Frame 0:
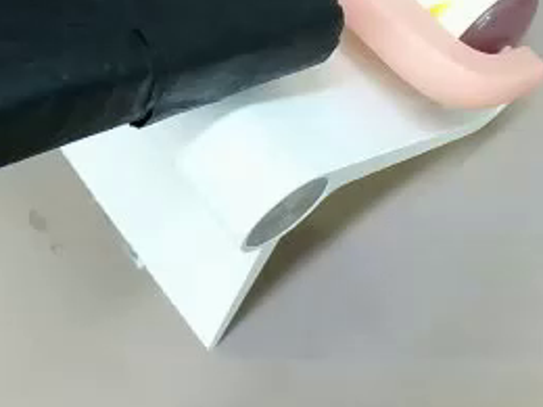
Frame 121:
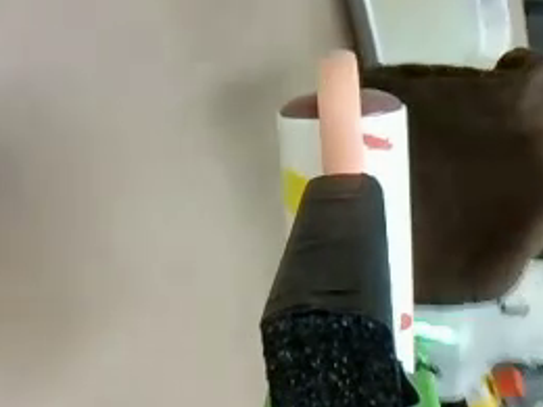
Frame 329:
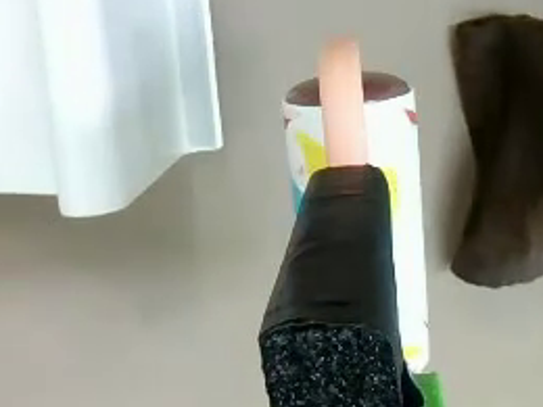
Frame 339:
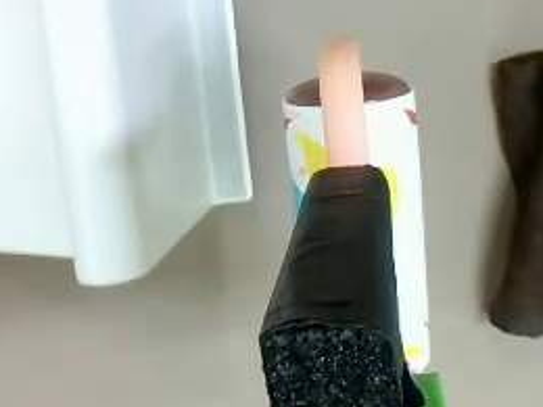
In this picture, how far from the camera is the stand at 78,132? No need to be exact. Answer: 0.24 m
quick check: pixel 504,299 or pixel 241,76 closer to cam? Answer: pixel 241,76
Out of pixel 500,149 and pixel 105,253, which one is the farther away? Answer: pixel 500,149
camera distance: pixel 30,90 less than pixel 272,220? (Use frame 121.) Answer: yes
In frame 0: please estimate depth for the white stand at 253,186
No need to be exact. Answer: 0.15 m
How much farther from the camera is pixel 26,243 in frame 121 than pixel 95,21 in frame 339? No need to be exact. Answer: 0.13 m
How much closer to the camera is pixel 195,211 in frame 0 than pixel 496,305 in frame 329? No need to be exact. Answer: 0.29 m
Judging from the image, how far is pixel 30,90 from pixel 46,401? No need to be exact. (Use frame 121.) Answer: 0.16 m
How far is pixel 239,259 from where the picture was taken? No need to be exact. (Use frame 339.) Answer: 0.37 m
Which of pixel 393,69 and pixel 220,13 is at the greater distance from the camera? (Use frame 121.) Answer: pixel 220,13
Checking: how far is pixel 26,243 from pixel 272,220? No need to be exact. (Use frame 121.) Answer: 0.20 m
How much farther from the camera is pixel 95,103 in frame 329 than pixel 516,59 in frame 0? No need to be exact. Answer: 0.07 m
